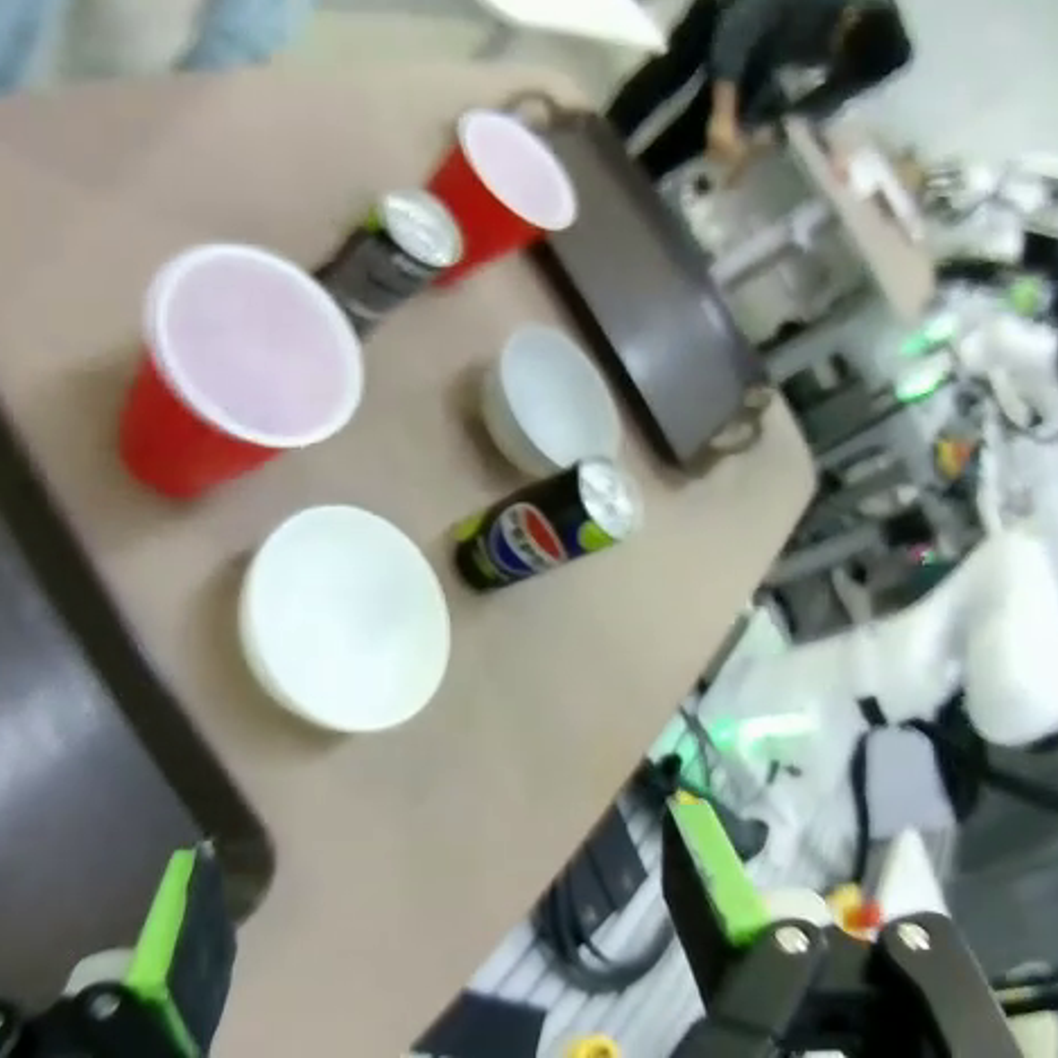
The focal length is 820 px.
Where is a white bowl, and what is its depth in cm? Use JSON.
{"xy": [342, 604], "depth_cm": 40.4}
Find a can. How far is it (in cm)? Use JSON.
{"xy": [568, 516], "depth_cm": 43.0}
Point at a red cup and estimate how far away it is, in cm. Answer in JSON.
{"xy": [252, 374], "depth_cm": 40.0}
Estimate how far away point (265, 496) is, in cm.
43.8
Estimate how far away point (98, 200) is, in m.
0.43
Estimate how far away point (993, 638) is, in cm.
60.5
